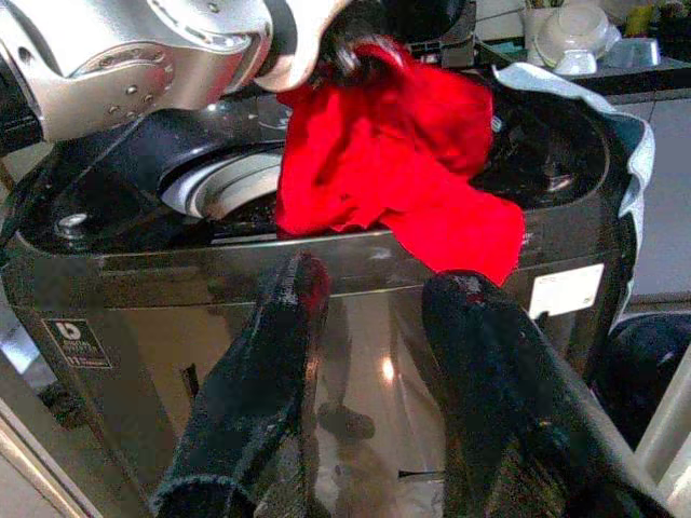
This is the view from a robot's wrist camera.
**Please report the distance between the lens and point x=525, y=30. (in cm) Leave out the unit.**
102.7

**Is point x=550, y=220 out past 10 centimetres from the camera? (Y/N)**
Y

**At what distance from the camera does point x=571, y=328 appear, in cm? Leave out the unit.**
38.3

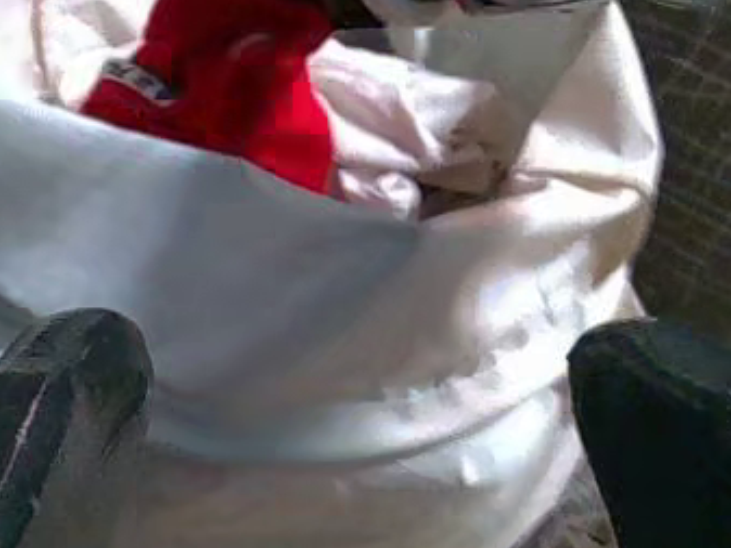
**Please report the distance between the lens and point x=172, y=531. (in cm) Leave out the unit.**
41.6

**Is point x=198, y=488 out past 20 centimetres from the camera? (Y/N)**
Y

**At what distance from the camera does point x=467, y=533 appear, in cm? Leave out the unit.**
45.4

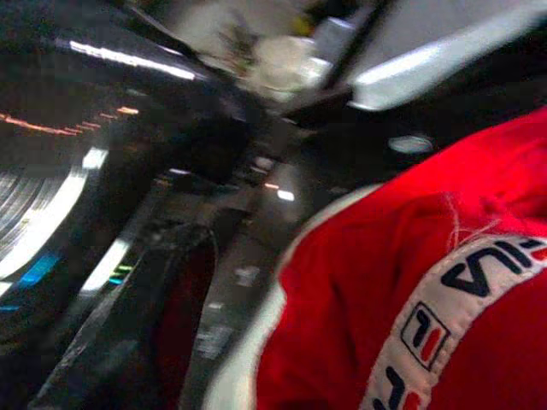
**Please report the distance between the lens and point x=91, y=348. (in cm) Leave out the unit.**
6.0

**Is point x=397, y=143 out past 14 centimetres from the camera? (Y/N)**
Y

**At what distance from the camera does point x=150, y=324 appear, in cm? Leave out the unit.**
6.2

